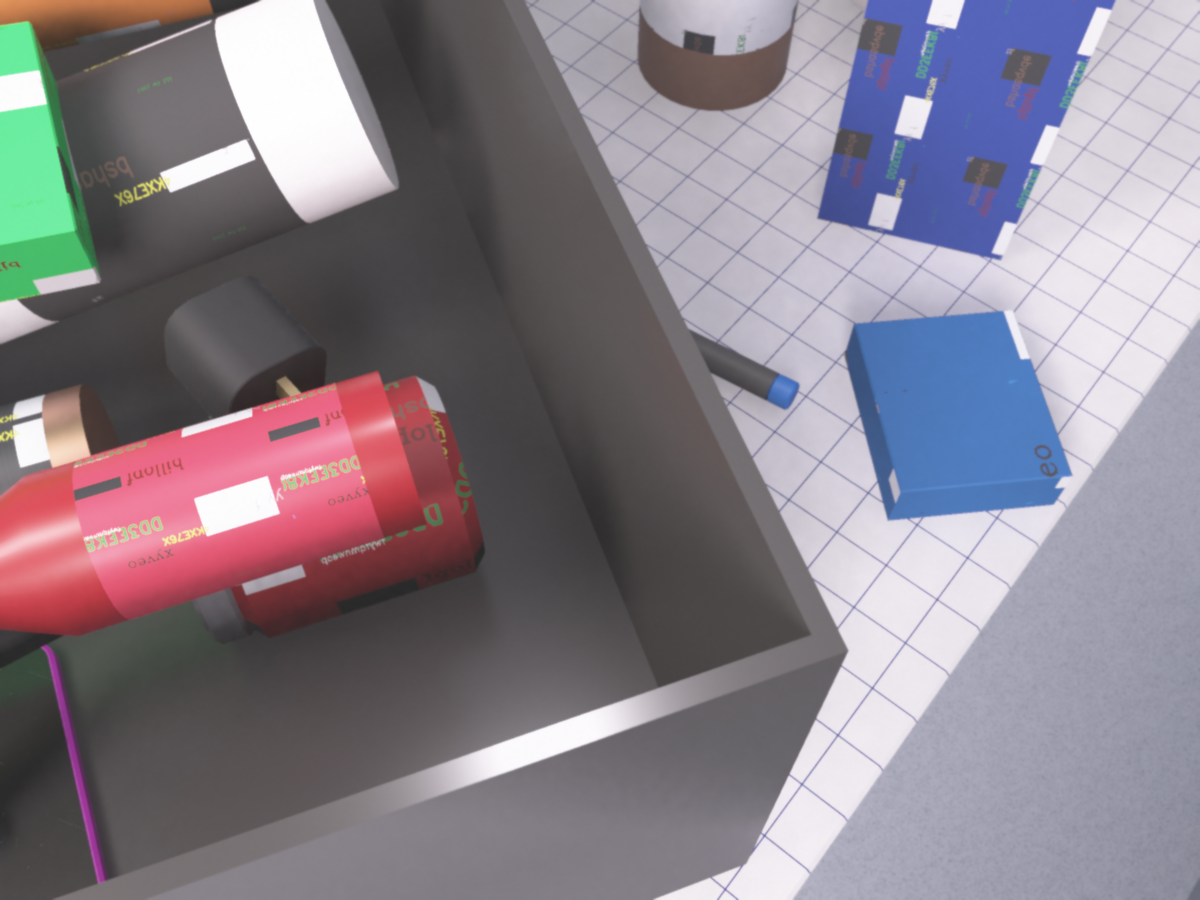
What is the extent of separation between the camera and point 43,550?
1.239 feet

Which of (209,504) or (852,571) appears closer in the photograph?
(209,504)

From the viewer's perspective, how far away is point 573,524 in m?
0.548

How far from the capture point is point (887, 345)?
1.871ft

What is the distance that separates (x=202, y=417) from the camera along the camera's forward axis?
576mm

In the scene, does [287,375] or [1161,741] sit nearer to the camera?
[287,375]

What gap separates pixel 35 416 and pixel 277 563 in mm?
161

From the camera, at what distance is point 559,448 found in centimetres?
56.9

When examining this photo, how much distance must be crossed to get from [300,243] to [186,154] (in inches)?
6.58

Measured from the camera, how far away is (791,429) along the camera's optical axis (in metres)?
0.578

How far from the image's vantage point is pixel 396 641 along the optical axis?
1.699 ft

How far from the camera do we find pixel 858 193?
0.623m

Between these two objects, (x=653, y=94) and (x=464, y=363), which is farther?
(x=653, y=94)

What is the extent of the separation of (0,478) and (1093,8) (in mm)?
482

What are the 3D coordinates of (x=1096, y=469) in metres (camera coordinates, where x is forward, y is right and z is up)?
(1.407, 0.575, -0.023)

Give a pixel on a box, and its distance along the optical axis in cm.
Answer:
(954, 415), 55.0 cm

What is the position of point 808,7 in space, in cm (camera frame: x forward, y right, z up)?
(73.6, 12.6, 26.8)

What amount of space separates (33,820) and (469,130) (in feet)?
1.116
